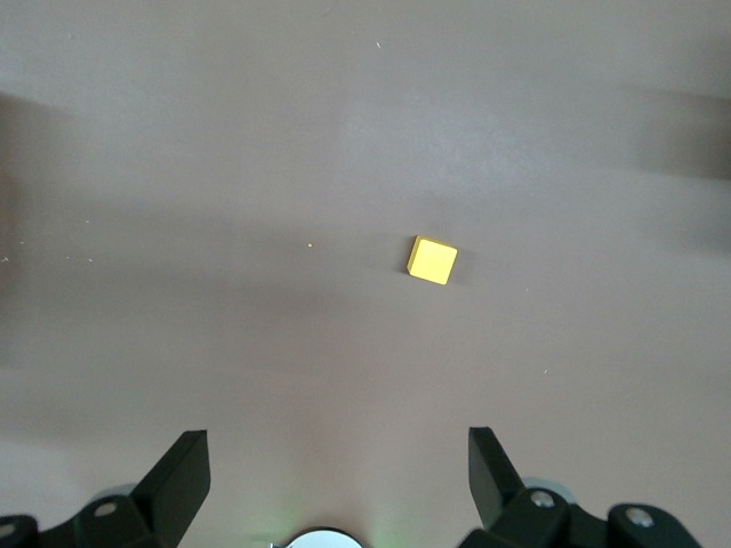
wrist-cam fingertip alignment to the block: 10 centimeters to the right; 3 centimeters up
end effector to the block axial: 42 centimeters
